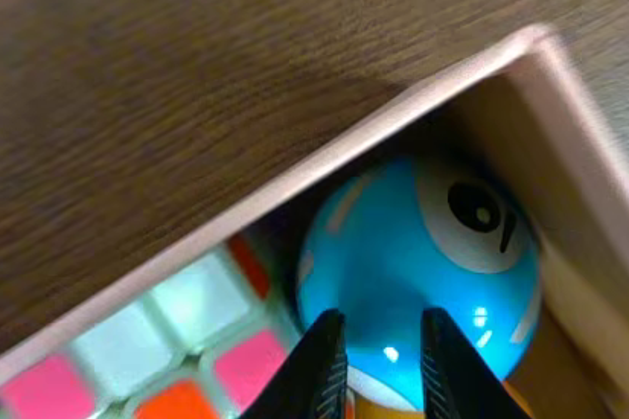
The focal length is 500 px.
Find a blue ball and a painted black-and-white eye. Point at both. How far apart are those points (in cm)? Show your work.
Blue ball: at (419, 241), depth ≈ 10.5 cm
Painted black-and-white eye: at (472, 221), depth ≈ 11.0 cm
Gap across the image ≈ 1.3 cm
Depth gap = 11.0 - 10.5 = 0.5 cm
Total distance = √(gap across the image² + depth gap²) = √(1.3² + 0.5²) = 1.4 cm
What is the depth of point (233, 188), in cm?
15.9
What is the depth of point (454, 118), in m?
0.148
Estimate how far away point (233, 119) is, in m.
0.158
